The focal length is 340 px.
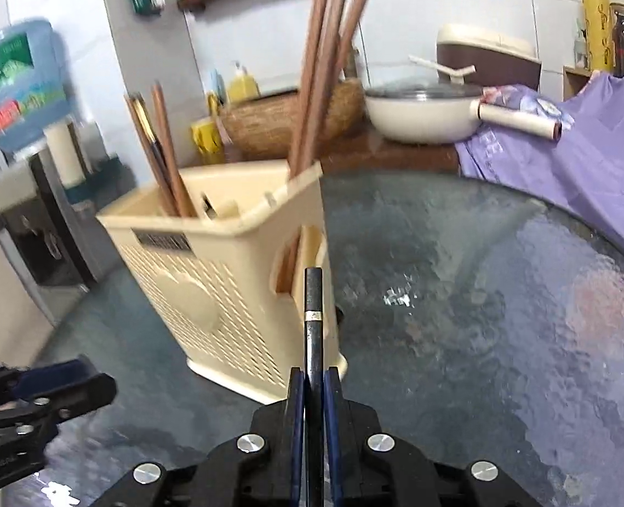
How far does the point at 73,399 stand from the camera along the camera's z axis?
0.416 ft

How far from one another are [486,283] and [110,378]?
0.32 metres

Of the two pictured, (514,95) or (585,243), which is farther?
(514,95)

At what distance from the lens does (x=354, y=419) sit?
0.267ft

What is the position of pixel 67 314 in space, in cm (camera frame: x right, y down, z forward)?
(-37.0, 8.2, 40.6)

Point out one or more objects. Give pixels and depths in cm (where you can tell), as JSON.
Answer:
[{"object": "thin black chopstick", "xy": [313, 320], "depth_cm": 12.6}, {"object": "glass table", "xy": [531, 331]}]

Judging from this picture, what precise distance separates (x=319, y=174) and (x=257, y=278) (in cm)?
6.1

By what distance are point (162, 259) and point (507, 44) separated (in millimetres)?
959

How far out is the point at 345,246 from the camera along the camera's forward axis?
0.41 m

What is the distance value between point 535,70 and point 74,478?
116.5 centimetres

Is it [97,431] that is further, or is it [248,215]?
[97,431]

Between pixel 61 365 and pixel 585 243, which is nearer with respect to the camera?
pixel 61 365

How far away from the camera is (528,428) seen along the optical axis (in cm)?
17.0

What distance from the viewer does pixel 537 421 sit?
0.564 feet

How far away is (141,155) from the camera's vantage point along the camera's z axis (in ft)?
2.85

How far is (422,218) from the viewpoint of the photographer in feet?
1.41

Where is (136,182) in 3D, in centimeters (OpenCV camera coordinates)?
(-53.2, -22.8, 91.8)

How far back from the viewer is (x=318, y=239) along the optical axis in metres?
0.18
